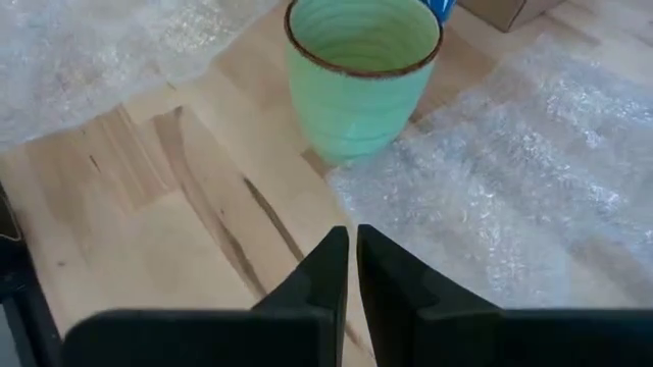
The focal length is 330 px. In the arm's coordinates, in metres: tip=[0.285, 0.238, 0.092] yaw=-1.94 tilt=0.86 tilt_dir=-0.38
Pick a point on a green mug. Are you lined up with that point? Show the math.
Green mug: pixel (363, 75)
Where the gripper would land if it went straight down: (342, 293)
Gap right in the image ≈ 0.006 m
Gap up in the image ≈ 0.081 m
Image right, in the arm's axes = (cos(yaw), sin(yaw)) = (cos(-1.94), sin(-1.94)) = (-0.361, -0.933)
Image up, in the arm's axes = (-sin(yaw), cos(yaw)) = (0.933, -0.361)
Move = gap right * image right + gap up * image up = 0.006 * (-0.361, -0.933) + 0.081 * (0.933, -0.361) = (0.073, -0.035) m
Target = tip + move = (0.285, 0.238) + (0.073, -0.035) = (0.358, 0.203) m
Length of the move = sqrt(0.073^2 + (-0.035)^2) = 0.081 m
Lined up (within 0.02 m)? 0.081 >= 0.02, so no
